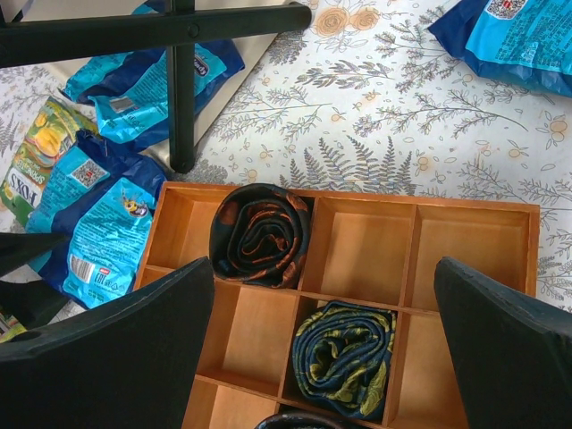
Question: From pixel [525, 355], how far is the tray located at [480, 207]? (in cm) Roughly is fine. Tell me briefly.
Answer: 22 cm or so.

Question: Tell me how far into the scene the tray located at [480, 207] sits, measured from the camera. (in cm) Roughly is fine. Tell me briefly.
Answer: The depth is 27 cm.

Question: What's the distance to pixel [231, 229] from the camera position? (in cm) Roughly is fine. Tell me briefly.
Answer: Around 35 cm.

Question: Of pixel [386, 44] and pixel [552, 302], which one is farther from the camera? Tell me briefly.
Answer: I think pixel [386, 44].

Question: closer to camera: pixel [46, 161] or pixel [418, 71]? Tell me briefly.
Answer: Pixel [418, 71], I think.

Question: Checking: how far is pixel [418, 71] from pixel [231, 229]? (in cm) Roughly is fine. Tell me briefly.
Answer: Close to 24 cm.

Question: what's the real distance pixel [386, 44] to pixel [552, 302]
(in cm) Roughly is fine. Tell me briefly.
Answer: The distance is about 30 cm.

